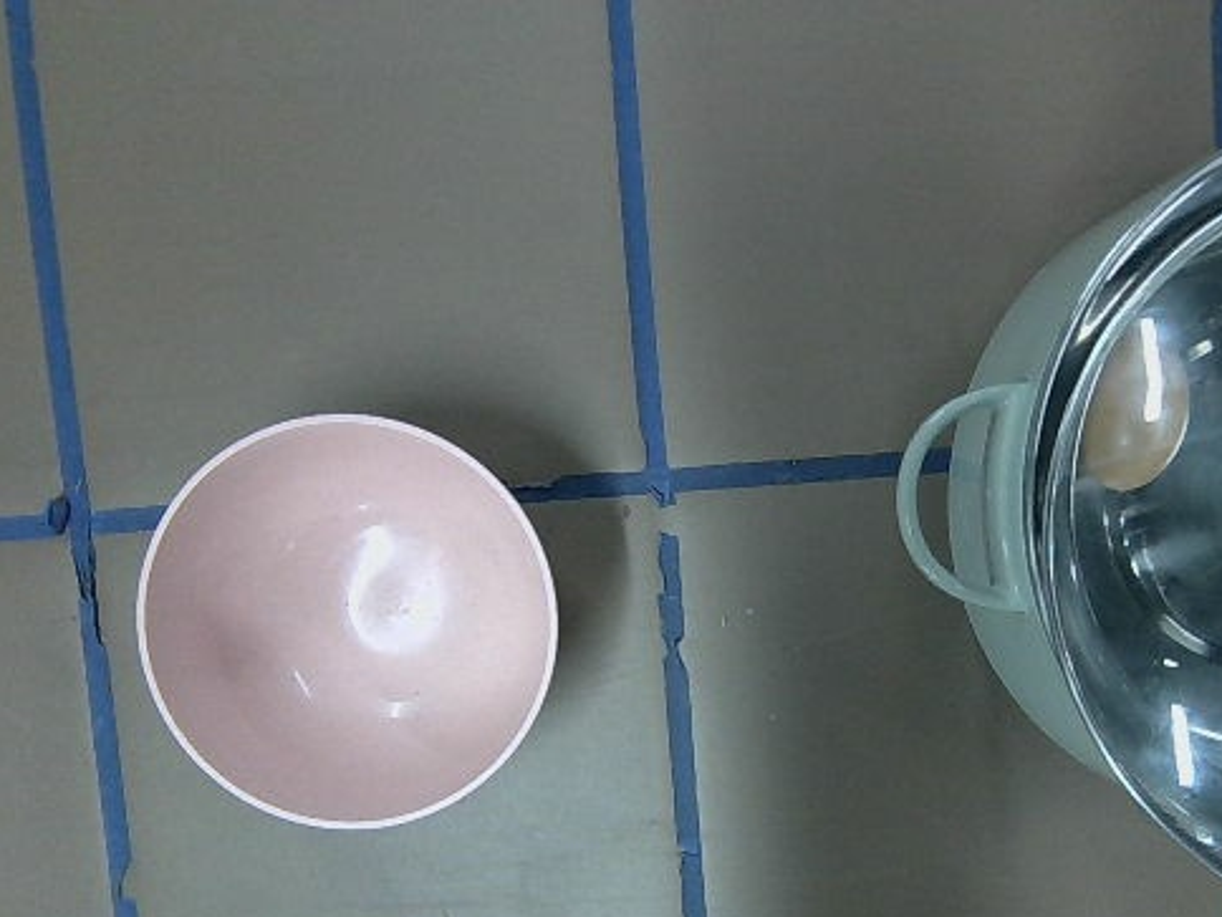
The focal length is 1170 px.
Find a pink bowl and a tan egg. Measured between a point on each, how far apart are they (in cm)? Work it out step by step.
Pink bowl: pixel (349, 630), depth ~ 47.7 cm
Tan egg: pixel (1134, 423), depth ~ 42.8 cm
Gap in the image plane ~ 31.4 cm
Depth gap = 47.7 - 42.8 = 4.9 cm
Distance = sqrt(gap in the image plane**2 + depth gap**2) = sqrt(31.4**2 + 4.9**2) = 31.8 cm
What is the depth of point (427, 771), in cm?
45.9
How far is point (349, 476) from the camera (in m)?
0.436
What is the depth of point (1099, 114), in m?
0.475
